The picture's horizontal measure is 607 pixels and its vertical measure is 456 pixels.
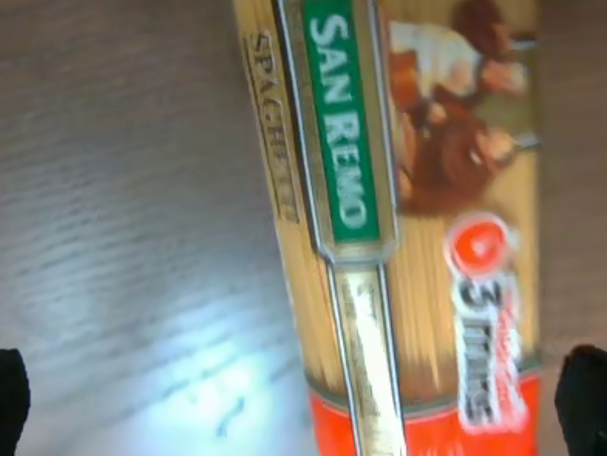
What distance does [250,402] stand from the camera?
211 millimetres

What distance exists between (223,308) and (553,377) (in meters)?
0.141

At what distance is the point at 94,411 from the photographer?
20.9 cm

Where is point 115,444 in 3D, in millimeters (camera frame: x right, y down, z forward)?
(-81, 92, 215)

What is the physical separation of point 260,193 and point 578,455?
0.122m

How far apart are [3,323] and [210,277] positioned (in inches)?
3.28

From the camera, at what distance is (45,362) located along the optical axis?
199 mm

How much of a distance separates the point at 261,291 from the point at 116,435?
9.2cm

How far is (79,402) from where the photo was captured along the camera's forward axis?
0.207 m

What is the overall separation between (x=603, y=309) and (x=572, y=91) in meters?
0.090

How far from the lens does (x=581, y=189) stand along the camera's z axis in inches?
7.29

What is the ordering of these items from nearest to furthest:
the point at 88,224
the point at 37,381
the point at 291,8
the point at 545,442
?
the point at 291,8
the point at 88,224
the point at 37,381
the point at 545,442

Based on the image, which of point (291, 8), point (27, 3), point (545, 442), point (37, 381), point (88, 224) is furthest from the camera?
point (545, 442)

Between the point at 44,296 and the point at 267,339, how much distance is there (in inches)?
3.44

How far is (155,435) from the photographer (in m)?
0.215

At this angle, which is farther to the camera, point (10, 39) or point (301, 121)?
point (10, 39)

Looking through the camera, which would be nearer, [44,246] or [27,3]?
[27,3]

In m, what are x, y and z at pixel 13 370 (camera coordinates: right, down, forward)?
(-0.053, 0.026, 0.090)

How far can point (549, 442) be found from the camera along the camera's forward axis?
8.92 inches

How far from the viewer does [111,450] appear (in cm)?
21.6

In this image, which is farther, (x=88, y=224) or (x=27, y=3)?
(x=88, y=224)

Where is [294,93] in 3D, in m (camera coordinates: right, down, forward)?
(-0.002, -0.035, 0.129)

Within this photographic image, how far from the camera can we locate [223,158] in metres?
0.174
